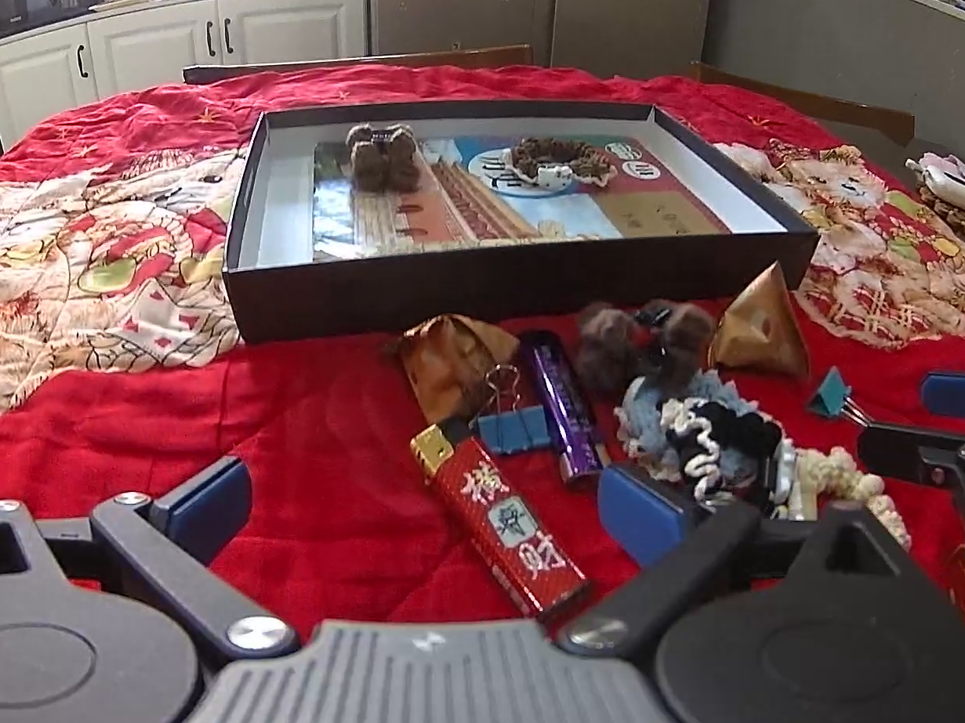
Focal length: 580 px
Edge to edge, the red lighter at x=517, y=550 spans 2 centimetres.
In this image, the depth of the red lighter at x=517, y=550 is roughly 17 centimetres.
In the depth comparison of the brown fuzzy hair clip at x=657, y=345 and the red quilt at x=348, y=536, the closer one is the red quilt.
